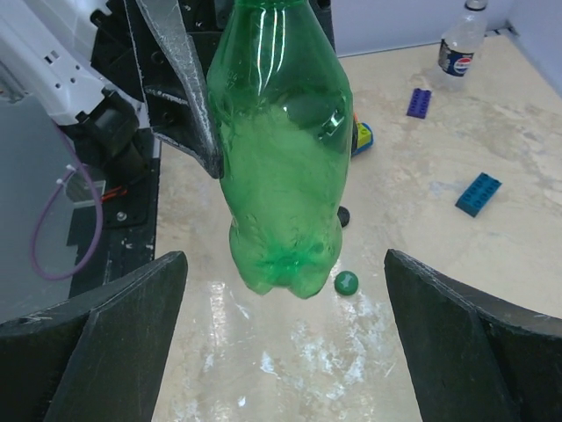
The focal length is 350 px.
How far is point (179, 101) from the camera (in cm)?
16.3
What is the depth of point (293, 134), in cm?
12.4
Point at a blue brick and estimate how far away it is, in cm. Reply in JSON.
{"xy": [485, 186], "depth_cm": 48.4}
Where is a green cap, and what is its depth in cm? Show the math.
Location: (346, 283)
Edges: (346, 271), (346, 295)
Size in the image = 295 - 271 = 24 px
Actual size: about 3.0 cm
Depth = focal length * actual size / size in the image = 350 * 3.0 / 24 = 43.8 cm
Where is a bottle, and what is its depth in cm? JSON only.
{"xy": [282, 98], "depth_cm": 11.7}
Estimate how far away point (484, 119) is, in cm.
58.0
